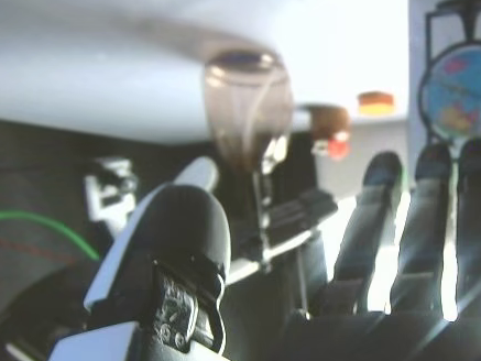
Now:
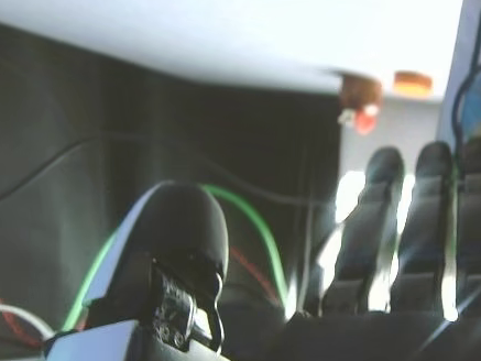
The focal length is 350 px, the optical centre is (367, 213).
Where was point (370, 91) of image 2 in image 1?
[338, 119]
